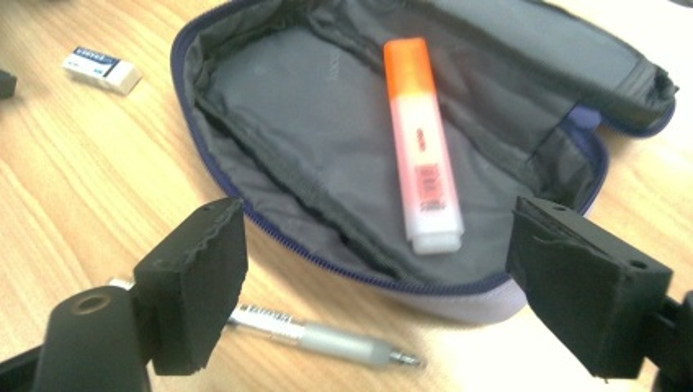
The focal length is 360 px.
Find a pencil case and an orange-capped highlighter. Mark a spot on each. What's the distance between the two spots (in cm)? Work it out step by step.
Pencil case: at (541, 79), depth ≈ 17.7 cm
Orange-capped highlighter: at (433, 224), depth ≈ 15.9 cm
Gap in the image plane ≈ 9.3 cm
Depth gap = 17.7 - 15.9 = 1.8 cm
Distance = sqrt(gap in the image plane^2 + depth gap^2) = sqrt(9.3^2 + 1.8^2) = 9.5 cm
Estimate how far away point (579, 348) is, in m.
0.07
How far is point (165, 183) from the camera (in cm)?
19.6
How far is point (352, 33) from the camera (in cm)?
23.1
